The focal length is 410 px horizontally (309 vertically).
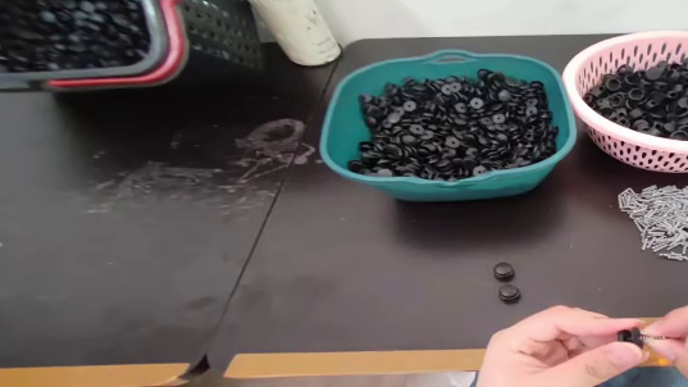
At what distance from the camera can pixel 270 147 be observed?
0.55m

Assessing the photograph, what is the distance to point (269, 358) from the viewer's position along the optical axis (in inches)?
13.93

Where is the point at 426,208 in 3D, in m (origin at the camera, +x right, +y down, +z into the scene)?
(0.078, 0.018, 0.429)

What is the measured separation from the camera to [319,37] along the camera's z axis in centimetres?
62.2

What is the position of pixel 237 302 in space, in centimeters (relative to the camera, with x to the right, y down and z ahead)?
(-8.4, 12.4, 40.6)

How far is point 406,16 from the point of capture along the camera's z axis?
62.5cm

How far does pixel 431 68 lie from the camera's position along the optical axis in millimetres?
450

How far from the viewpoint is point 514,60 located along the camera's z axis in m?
0.40

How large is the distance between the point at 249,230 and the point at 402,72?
0.839ft

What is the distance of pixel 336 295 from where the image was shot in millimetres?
375

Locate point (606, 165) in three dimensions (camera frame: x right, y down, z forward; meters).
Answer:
(0.296, -0.055, 0.429)

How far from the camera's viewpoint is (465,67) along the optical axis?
17.10 inches

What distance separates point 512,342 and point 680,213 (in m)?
0.25

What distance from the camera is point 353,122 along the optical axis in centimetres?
44.0
